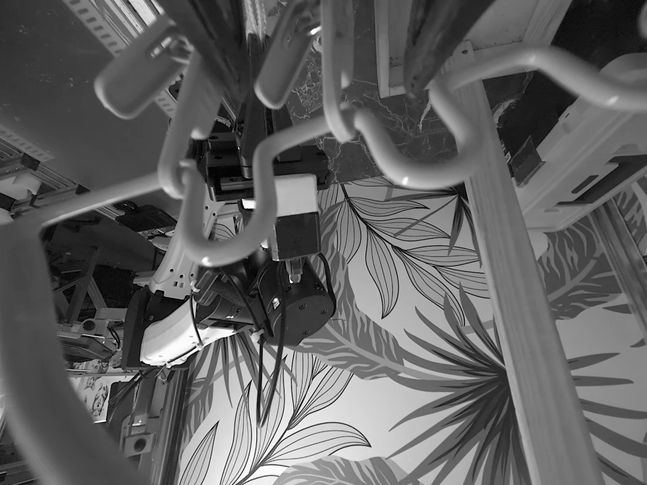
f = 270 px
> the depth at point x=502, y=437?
49.7 centimetres.
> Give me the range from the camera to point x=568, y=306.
It's 54.8 centimetres away.
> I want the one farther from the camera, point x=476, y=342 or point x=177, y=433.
The more distant is point x=177, y=433.
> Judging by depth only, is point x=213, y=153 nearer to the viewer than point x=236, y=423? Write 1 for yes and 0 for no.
1
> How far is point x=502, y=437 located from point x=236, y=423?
Close to 56.0 centimetres.
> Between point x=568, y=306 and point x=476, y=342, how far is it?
It comes to 19.7 centimetres.
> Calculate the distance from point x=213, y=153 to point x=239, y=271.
approx 11.9 centimetres
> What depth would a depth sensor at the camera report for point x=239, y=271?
Around 29.8 centimetres.
